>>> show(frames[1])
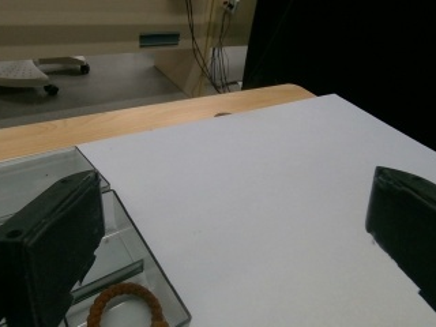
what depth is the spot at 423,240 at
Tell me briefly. Its depth is about 7.4cm.
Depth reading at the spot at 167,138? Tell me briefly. The spot at 167,138 sits about 38.4cm away.
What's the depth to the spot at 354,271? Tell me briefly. The camera is 27.4cm from the spot at 354,271.
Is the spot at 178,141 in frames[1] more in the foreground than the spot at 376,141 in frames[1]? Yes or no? yes
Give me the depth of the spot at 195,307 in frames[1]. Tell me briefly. Depth: 22.0cm.
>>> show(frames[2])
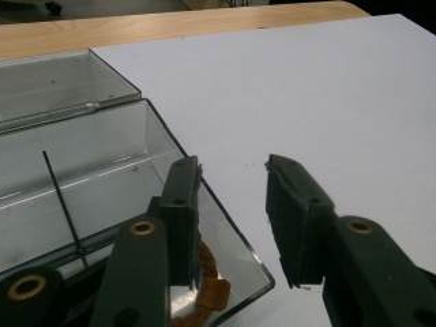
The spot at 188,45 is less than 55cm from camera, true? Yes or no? yes
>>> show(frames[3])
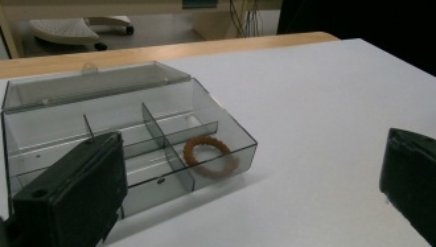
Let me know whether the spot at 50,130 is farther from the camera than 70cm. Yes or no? no
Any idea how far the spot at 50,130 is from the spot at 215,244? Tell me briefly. About 18.5cm.
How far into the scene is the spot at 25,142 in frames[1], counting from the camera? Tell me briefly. Somewhere near 35.4cm.
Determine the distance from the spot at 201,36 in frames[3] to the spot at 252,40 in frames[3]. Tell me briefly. I'd say 155.6cm.
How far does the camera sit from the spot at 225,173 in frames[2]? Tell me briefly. Close to 20.4cm.
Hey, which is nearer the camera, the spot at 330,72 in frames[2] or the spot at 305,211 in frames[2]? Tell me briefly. The spot at 305,211 in frames[2], I think.
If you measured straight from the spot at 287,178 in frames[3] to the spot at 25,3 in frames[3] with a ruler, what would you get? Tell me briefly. Best guess: 132.2cm.
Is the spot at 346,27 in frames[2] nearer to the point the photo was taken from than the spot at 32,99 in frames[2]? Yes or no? no
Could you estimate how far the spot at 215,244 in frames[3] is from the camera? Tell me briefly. 21.6cm.
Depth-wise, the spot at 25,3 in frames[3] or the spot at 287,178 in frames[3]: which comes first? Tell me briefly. The spot at 287,178 in frames[3] is closer.
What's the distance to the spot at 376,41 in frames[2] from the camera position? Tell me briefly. Maybe 41.1cm.
